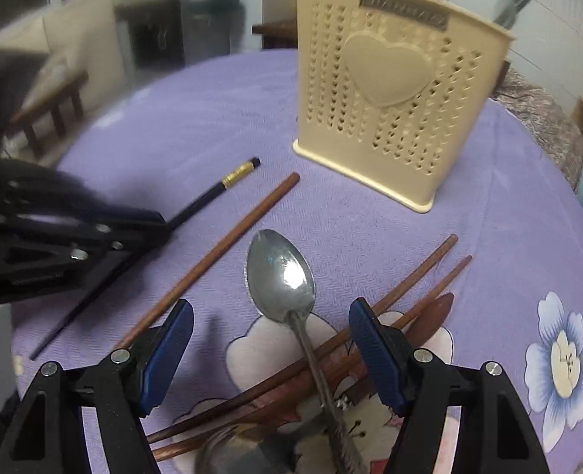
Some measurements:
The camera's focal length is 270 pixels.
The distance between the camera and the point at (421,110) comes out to 143 mm.
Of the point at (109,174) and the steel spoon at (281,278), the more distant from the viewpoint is the point at (109,174).
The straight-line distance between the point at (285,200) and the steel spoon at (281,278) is 73 mm.
